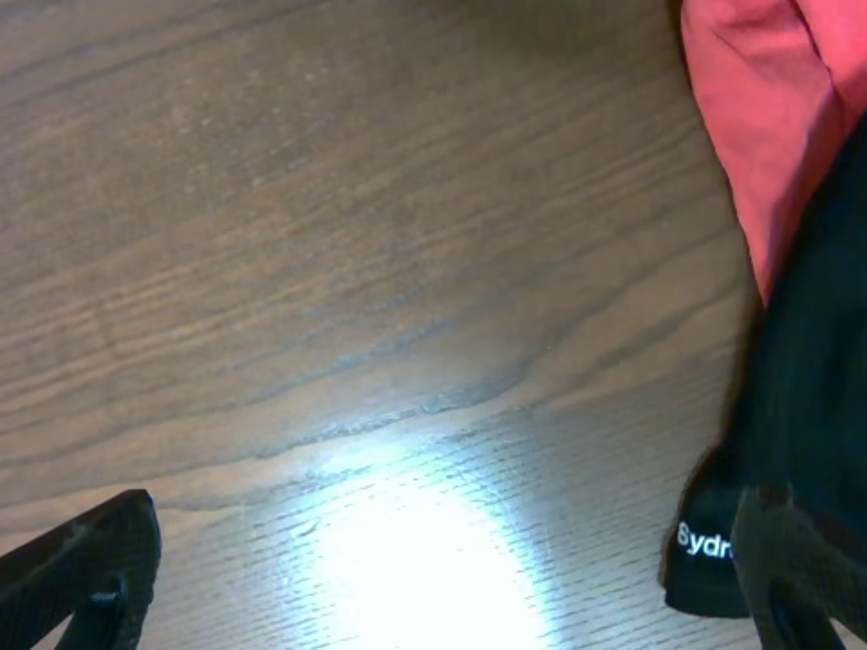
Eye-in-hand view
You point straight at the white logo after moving 116 mm to the right and 120 mm down.
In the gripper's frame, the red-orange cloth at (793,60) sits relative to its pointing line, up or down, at 70 mm up.
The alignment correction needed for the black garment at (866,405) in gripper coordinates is 169 mm to the right and 55 mm down.
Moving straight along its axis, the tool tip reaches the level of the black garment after 127 mm.
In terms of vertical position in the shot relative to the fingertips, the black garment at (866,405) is further up.
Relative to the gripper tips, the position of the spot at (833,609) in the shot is lower.
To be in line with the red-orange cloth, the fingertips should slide 134 mm to the right.
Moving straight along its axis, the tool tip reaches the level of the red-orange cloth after 173 mm.
